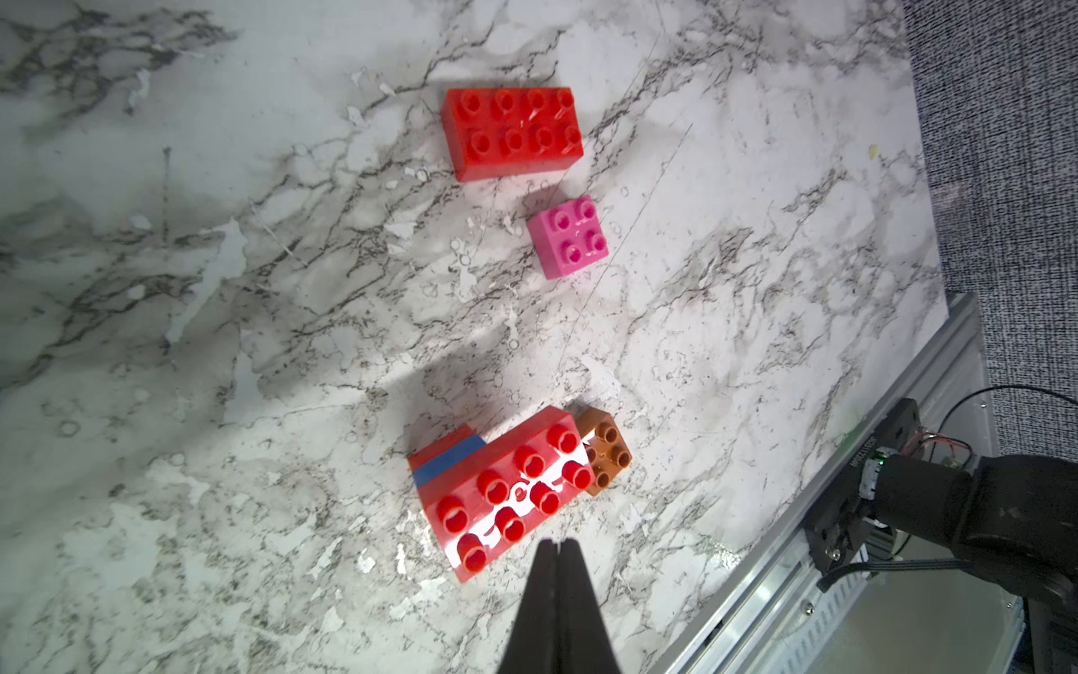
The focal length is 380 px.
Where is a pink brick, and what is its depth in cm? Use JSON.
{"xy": [566, 232], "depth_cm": 18.4}
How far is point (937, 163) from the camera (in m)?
0.438
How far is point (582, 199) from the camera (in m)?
0.186
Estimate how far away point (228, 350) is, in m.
0.141
